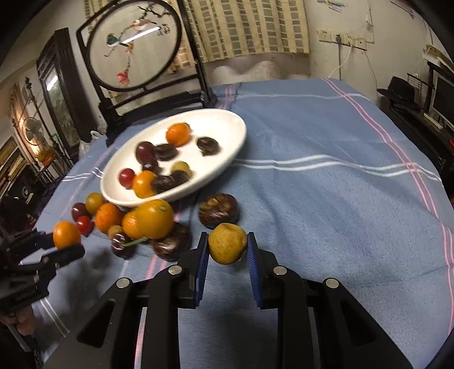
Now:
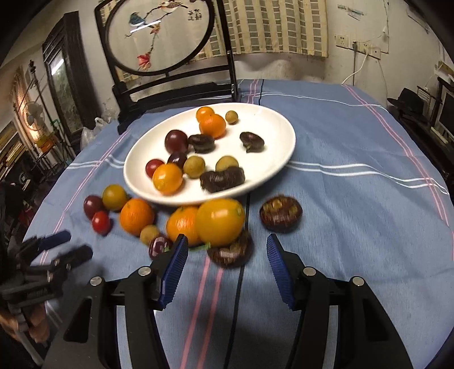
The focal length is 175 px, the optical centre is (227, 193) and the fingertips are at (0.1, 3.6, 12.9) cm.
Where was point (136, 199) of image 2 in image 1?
[106, 203]
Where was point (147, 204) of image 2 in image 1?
[115, 207]
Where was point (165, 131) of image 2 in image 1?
[137, 143]
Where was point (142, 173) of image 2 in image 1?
[115, 181]
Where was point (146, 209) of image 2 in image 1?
[114, 211]
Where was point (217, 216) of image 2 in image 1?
[147, 213]
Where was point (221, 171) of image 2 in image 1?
[170, 175]
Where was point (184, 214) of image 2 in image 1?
[132, 213]
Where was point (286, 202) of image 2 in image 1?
[222, 200]
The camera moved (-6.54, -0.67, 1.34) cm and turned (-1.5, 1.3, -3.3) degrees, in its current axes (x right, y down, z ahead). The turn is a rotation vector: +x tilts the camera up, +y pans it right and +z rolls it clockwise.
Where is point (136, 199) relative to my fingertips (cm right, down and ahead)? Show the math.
Same point in image 1: (106, 203)
Lens distortion: too large to triangulate
Depth ≈ 17.9 cm
Right of the camera ≈ -10.4 cm
Down from the camera ≈ 0.7 cm
Offset = (right, down, depth) − fingertips = (-10.4, 0.7, 17.9) − (0.1, 3.6, 12.9) = (-10.5, -2.9, 5.0) cm
Would closing now pinch that exact spot? no
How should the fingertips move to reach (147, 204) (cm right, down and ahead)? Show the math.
Same point in image 1: (115, 207)
Lens distortion: too large to triangulate
Depth ≈ 18.1 cm
Right of the camera ≈ -9.0 cm
Down from the camera ≈ 1.3 cm
Offset = (right, down, depth) − fingertips = (-9.0, 1.3, 18.1) − (0.1, 3.6, 12.9) = (-9.1, -2.3, 5.2) cm
Would closing now pinch that exact spot? no
